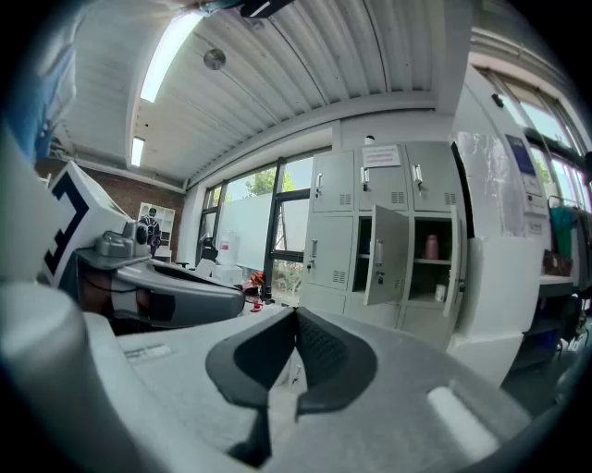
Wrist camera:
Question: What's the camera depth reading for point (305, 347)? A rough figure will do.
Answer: 88 mm

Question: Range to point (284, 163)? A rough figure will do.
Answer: 2096 mm

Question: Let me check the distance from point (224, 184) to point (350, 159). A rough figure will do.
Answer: 3189 mm

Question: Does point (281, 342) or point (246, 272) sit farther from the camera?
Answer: Point (246, 272)

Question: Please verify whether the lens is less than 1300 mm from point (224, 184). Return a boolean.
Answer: False

